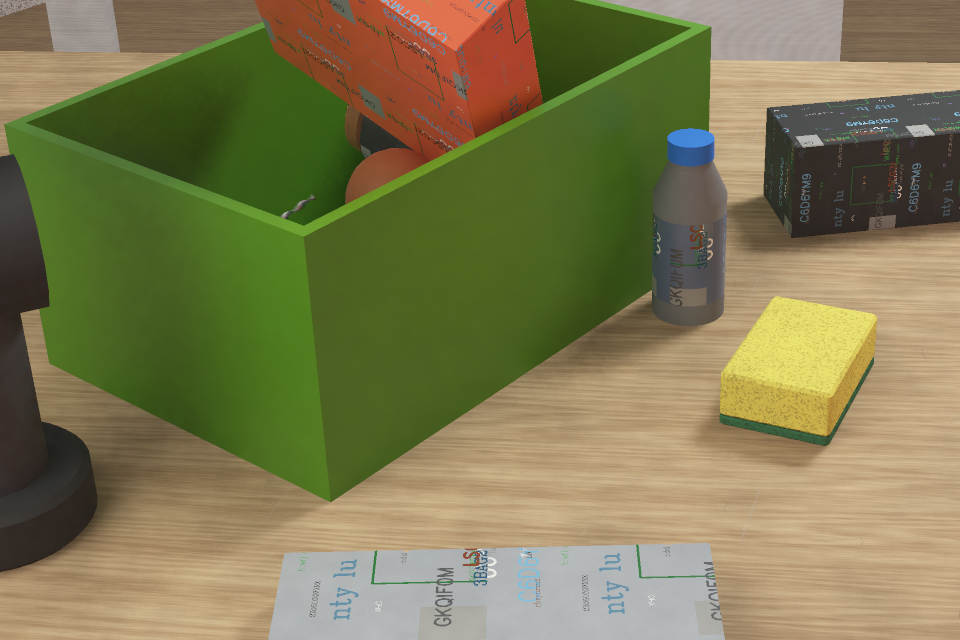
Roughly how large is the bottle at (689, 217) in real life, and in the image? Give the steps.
Actual size ≈ 13.0 cm
Endpoints: (689, 129), (689, 325)
Apparent size = 325 - 129 = 196 px
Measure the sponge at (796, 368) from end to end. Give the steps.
Actual size ≈ 8.4 cm
Endpoints: (733, 355), (862, 383)
Apparent size = sqrt((862 - 733)^2 + (383 - 355)^2) = 132 px
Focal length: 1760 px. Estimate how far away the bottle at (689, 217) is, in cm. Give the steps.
Depth = focal length * actual size / apparent size = 1760 * 13.0 / 196 = 116.7 cm
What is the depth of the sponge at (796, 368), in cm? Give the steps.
Depth = focal length * actual size / apparent size = 1760 * 8.4 / 132 = 112.0 cm
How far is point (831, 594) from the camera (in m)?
0.914
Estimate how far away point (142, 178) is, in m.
0.998
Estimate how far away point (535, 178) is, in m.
1.066
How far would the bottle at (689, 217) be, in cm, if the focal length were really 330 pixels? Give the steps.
Depth = focal length * actual size / apparent size = 330 * 13.0 / 196 = 21.9 cm
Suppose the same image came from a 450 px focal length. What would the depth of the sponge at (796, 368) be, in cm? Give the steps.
Depth = focal length * actual size / apparent size = 450 * 8.4 / 132 = 28.6 cm
